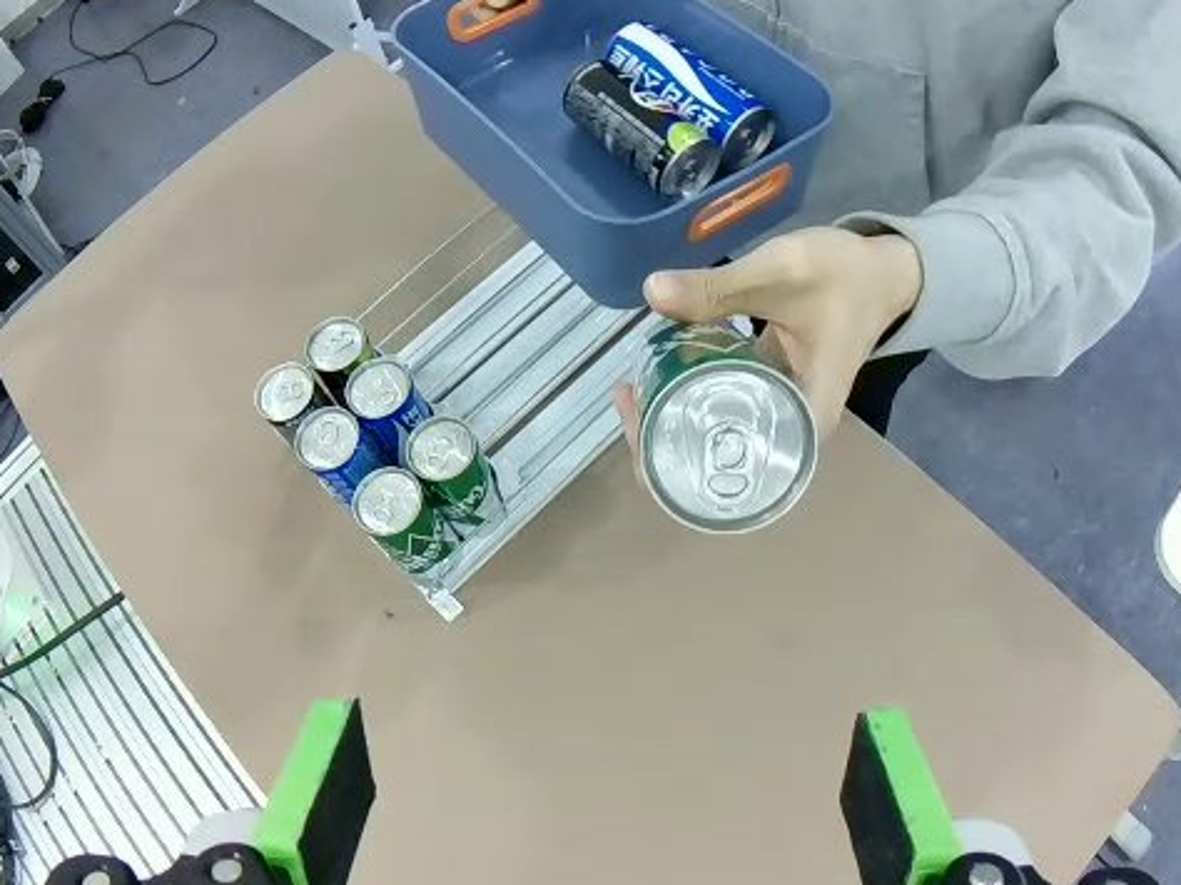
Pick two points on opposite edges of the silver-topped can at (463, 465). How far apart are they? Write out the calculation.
True size ≈ 4.7 cm
Edge pixels: (430, 491), (482, 452)
Size in the image = sqrt((482 - 430)^2 + (491 - 452)^2) = 65 px
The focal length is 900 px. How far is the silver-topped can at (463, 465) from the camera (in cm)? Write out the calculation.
Depth = focal length * true size / size in the image = 900 * 4.7 / 65 = 65.1 cm
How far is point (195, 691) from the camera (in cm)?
73.2
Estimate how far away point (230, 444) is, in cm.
82.4
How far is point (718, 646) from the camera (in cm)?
70.8
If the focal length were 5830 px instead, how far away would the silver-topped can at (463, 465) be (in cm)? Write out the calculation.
Depth = focal length * true size / size in the image = 5830 * 4.7 / 65 = 421.6 cm
